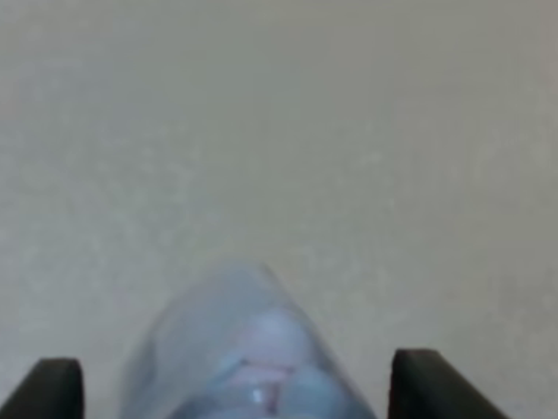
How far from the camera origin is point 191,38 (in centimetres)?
19.3

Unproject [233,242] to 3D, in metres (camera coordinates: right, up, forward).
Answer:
(-0.010, -0.007, 0.198)

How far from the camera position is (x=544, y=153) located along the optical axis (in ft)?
0.662

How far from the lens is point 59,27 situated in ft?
0.626

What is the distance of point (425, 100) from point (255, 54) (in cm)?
3.9

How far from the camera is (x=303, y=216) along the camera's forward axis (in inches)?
7.83

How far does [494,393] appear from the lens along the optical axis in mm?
206

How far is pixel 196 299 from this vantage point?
19.5cm

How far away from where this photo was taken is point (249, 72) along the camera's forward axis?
19.5 cm

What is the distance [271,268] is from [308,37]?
5.2cm

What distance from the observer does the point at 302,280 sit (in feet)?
0.656

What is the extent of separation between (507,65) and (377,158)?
0.114ft

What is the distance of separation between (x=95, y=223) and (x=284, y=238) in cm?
4.3

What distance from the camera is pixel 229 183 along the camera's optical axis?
0.197 meters

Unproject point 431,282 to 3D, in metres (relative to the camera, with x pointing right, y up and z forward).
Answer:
(0.034, -0.016, 0.202)

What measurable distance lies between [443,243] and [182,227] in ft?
0.192

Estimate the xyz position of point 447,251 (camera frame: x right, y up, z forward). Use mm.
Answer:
(37, -9, 202)

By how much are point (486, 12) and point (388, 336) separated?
0.075 metres
